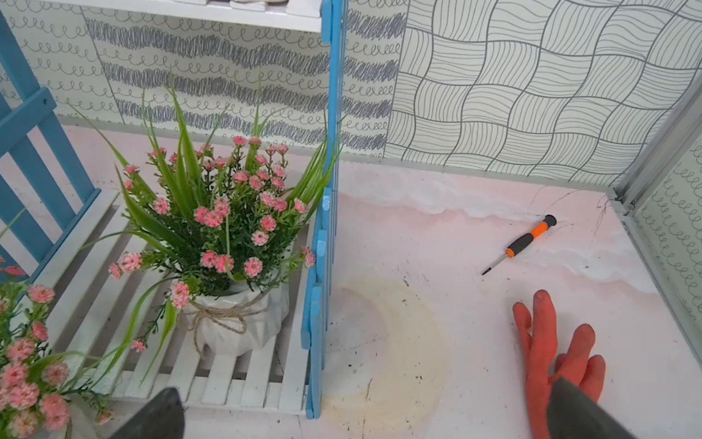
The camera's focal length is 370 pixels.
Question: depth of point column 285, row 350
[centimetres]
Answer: 35.4 cm.

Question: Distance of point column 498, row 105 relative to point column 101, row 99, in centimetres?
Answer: 58.2 cm.

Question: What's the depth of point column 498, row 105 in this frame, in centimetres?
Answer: 50.9 cm.

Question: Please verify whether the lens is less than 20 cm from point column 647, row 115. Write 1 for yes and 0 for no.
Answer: 0

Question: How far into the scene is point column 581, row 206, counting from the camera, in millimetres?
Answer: 533 mm.

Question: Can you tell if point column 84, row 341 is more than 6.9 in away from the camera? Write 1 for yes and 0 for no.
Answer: 1

